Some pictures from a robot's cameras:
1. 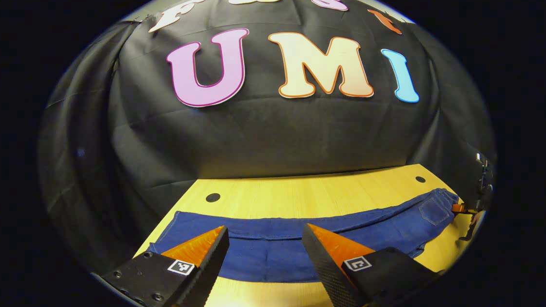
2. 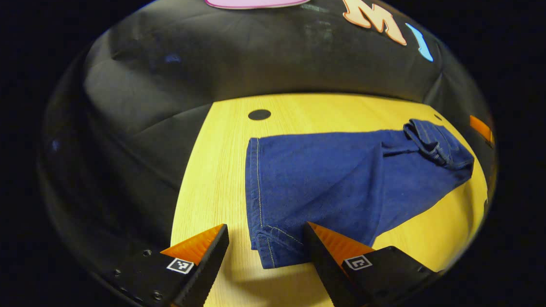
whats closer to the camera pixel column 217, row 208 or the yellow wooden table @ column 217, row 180 Pixel column 217, row 208
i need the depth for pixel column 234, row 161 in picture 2 10.4 in
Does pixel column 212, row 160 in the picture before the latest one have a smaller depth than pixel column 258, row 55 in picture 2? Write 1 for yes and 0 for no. 0
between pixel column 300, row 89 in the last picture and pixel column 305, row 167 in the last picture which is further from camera Pixel column 300, row 89 in the last picture
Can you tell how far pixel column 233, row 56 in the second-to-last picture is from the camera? 15.4 in
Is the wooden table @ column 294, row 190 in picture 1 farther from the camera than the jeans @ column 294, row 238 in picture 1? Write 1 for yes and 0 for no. 1
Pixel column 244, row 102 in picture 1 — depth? 18.2 in
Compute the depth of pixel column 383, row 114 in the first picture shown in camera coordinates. 19.0 in
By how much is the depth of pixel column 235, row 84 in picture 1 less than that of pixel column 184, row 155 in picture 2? 4.9 in
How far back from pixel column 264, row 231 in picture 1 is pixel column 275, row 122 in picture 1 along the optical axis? 6.6 in
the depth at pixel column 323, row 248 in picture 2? 3.5 in
